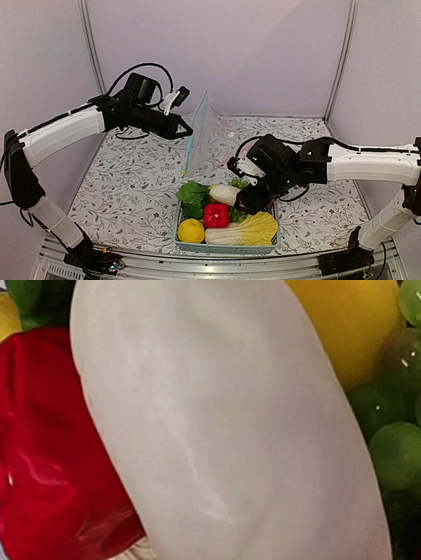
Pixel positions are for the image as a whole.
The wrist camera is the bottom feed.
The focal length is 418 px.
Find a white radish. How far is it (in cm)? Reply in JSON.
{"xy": [225, 450], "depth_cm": 6.6}
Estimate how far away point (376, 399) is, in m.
0.117
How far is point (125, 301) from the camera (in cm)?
7.3
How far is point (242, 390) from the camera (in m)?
0.068
